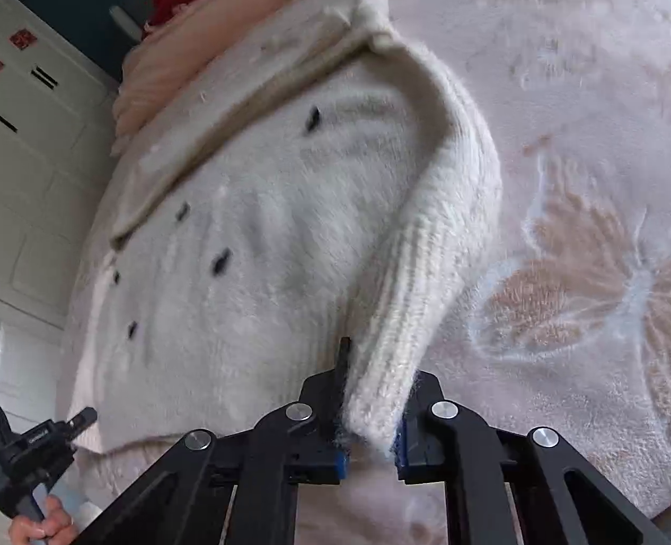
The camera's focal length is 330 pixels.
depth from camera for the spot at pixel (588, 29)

12.7 centimeters

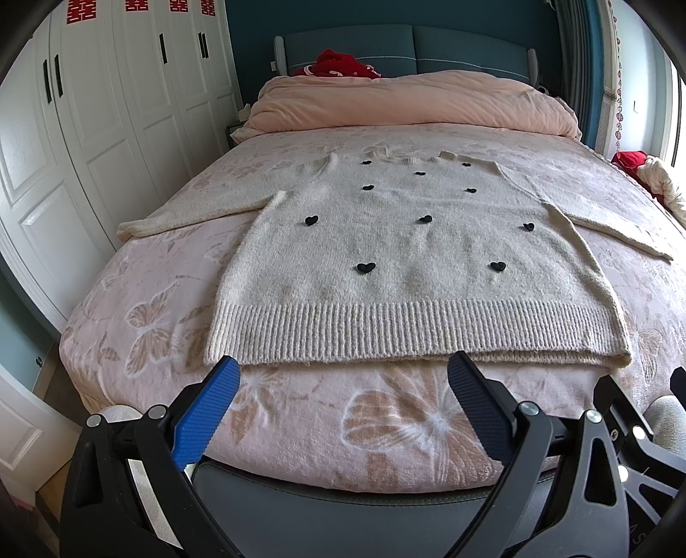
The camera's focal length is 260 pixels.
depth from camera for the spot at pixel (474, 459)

14.2 centimeters

